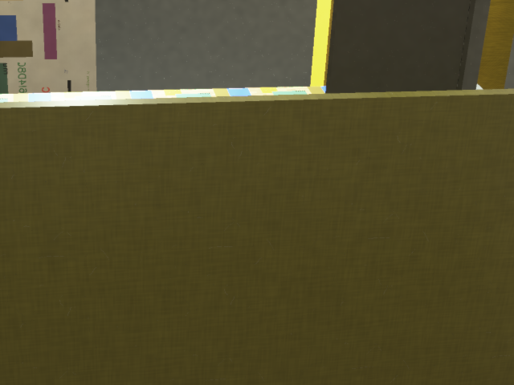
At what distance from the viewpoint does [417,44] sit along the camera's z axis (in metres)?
1.845

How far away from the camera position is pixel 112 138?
4.615ft

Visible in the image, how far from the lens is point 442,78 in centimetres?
185.2

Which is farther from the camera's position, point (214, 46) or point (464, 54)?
point (214, 46)

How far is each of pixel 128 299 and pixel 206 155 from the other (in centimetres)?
25.9

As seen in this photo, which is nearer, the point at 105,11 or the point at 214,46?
the point at 214,46

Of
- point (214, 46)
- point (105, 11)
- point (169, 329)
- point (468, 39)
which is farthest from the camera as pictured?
point (105, 11)

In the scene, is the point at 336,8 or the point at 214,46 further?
the point at 214,46

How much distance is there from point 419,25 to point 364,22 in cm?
10.3

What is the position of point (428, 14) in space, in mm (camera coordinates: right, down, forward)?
(303, -316, 1814)

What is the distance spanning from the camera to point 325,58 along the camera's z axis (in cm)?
354.7

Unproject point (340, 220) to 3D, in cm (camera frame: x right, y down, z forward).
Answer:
(12.5, 4.3, 154.4)

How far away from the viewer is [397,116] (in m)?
1.481

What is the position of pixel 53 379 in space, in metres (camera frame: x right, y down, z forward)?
(-0.312, 0.288, 1.573)

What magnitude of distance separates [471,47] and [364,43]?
19.4 centimetres

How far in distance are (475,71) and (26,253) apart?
37.23 inches

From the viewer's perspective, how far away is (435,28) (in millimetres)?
1819

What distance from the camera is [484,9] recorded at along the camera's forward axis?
188.2 cm

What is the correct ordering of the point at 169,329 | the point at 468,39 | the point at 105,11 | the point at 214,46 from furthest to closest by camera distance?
the point at 105,11 > the point at 214,46 > the point at 468,39 > the point at 169,329

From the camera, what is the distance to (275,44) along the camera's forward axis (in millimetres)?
5433

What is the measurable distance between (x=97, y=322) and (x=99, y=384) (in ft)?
0.386

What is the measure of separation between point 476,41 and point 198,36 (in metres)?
3.712

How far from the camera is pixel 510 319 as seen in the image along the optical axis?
5.587ft
